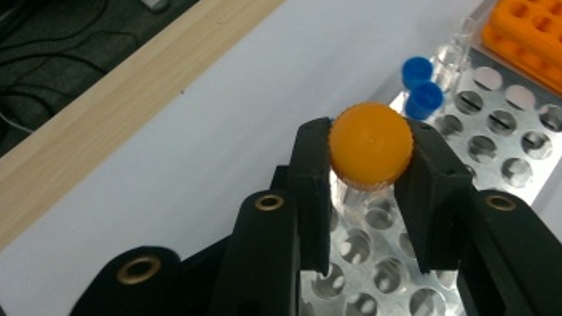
As far as I can tell, the orange-capped tube is 8.7 centimetres from the camera.
The real width of the orange-capped tube is roughly 2.1 centimetres.
